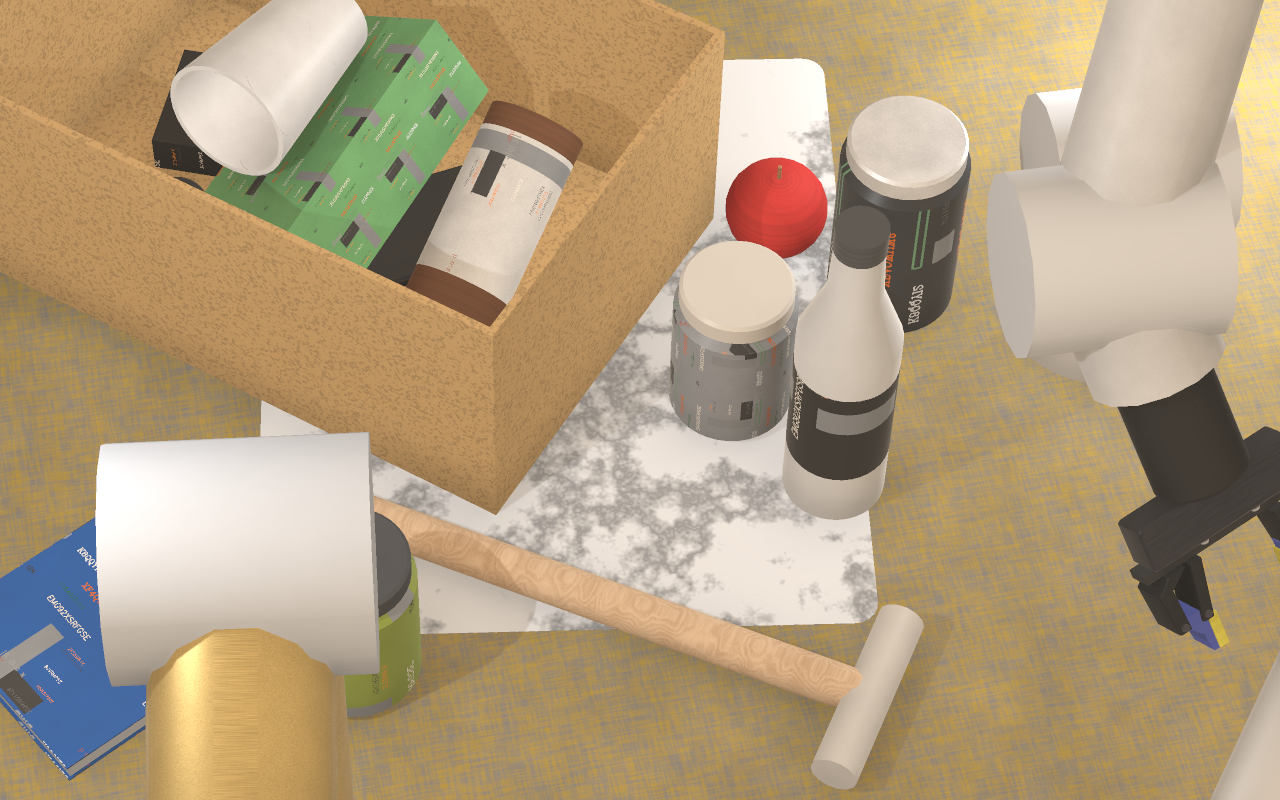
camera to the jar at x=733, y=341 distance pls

1.95 metres

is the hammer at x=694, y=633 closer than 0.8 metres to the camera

no

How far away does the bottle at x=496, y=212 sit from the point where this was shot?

2.01 metres

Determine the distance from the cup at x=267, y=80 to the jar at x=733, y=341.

0.30 metres

